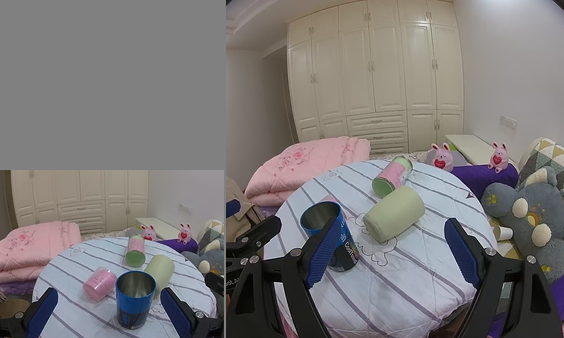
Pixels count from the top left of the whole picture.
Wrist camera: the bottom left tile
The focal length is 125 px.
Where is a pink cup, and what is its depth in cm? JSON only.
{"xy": [99, 285], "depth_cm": 26.8}
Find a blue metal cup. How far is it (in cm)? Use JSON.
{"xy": [134, 299], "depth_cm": 16.8}
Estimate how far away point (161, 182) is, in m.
1.509
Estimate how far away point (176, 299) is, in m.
0.081
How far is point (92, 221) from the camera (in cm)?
203.3
